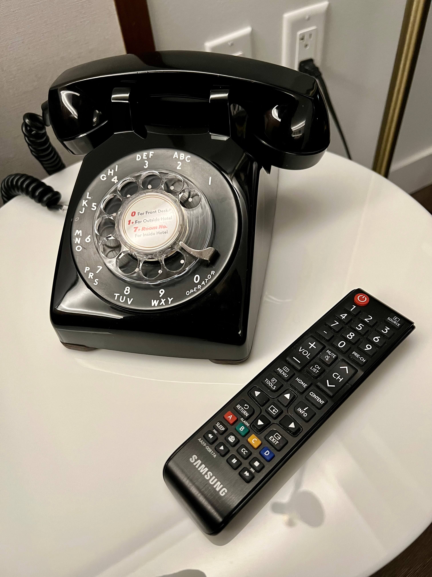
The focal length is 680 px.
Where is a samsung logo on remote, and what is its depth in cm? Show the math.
Position in the image: (208, 475)
Edge pixels: (191, 456), (225, 494)
Size in pixels = √((225 - 191)² + (494 - 456)²) = 51 px
Actual size ≈ 3.1 cm
Depth = focal length × actual size / size in pixels = 680 × 3.1 / 51 = 41.3 cm
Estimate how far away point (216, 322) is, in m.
0.462
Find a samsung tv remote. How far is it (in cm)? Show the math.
Position in the image: (281, 409)
Edge pixels: (184, 505), (388, 307)
Size in pixels = √((388 - 184)² + (505 - 307)²) = 284 px
Actual size ≈ 18.1 cm
Depth = focal length × actual size / size in pixels = 680 × 18.1 / 284 = 43.3 cm
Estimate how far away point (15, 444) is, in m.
0.458
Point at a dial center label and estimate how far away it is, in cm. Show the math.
Position in the image: (150, 222)
Edge pixels: (124, 239), (176, 206)
Size in pixels = √((176 - 124)² + (239 - 206)²) = 62 px
Actual size ≈ 4.3 cm
Depth = focal length × actual size / size in pixels = 680 × 4.3 / 62 = 47.2 cm
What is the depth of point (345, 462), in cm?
42.9
